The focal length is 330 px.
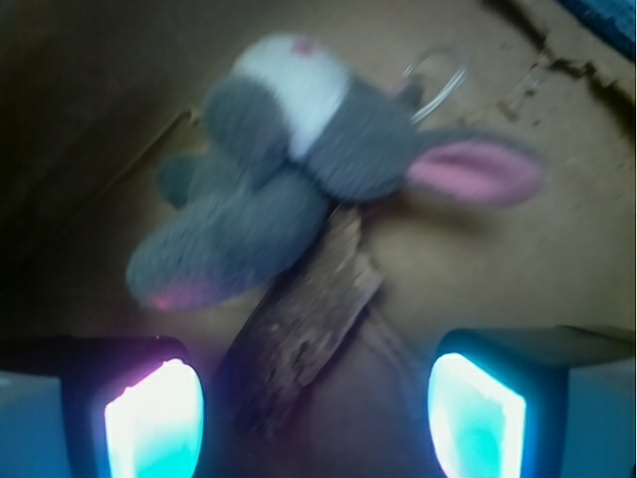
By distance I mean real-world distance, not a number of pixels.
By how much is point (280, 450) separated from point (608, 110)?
146 millimetres

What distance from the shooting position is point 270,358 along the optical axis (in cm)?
8.5

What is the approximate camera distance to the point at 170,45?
0.323ft

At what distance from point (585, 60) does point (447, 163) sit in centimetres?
8.0

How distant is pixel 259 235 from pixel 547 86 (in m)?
0.103

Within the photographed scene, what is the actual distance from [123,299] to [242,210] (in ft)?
0.219

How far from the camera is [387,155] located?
2.46 inches

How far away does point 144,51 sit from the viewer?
0.096 metres

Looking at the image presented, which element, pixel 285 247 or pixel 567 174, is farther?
pixel 567 174

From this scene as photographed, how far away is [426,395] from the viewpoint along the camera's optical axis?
3.57 inches

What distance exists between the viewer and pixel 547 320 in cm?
9.0

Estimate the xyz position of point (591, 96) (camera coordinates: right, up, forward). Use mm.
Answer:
(91, 47, 93)

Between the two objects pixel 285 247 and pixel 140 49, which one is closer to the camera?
pixel 285 247

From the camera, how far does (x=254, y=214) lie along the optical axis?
0.201ft

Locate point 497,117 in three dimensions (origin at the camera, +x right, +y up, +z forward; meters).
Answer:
(0.059, 0.038, 0.096)

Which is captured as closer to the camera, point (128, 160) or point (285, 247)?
point (285, 247)

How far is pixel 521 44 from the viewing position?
0.096 meters

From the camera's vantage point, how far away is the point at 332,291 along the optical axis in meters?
0.081

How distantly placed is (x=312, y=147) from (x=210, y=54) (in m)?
0.070

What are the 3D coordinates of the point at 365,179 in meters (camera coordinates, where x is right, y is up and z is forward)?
(0.012, 0.012, 0.064)
